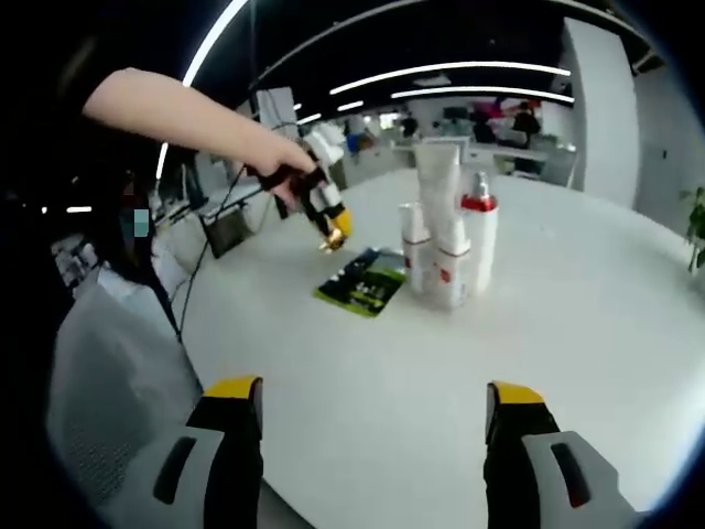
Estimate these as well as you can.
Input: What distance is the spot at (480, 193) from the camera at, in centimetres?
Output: About 21.5 centimetres.
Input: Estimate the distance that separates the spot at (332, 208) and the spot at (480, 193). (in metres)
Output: About 0.222 metres, straight-line.
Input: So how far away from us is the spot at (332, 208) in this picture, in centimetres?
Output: Depth: 35.2 centimetres.
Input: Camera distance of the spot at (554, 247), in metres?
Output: Its depth is about 0.336 metres.
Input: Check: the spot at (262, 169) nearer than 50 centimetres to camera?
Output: yes
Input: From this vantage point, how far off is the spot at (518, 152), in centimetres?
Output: About 178.0 centimetres from the camera.
